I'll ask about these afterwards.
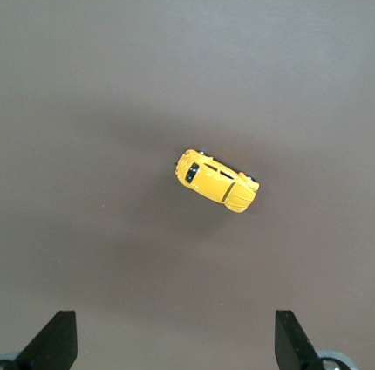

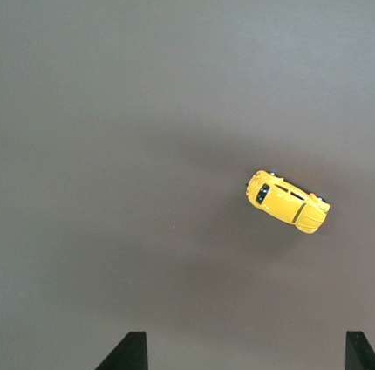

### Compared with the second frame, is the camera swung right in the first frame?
Yes.

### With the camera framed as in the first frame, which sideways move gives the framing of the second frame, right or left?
Left.

